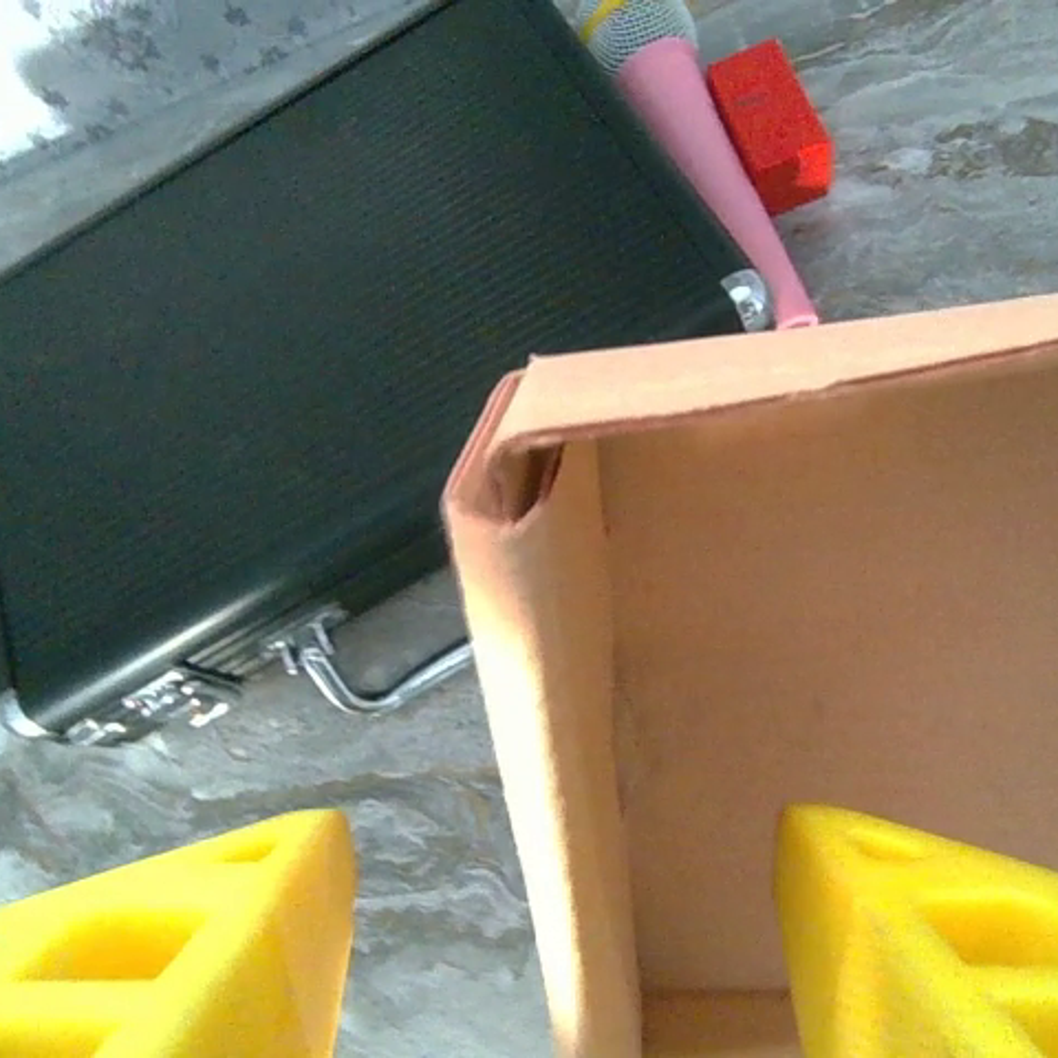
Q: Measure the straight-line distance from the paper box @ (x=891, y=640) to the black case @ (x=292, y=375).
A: 23.7 cm
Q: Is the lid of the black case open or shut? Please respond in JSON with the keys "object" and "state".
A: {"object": "black case", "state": "shut"}
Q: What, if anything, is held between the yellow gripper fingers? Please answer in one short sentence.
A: The gripper is not holding anything, as its fingers are spread apart.
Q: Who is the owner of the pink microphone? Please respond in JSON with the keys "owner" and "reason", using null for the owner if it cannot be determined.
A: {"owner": null, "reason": "The photo does not show who owns the pink microphone."}
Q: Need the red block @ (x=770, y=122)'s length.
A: 6.6 cm
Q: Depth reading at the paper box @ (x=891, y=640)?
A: 13.1 cm
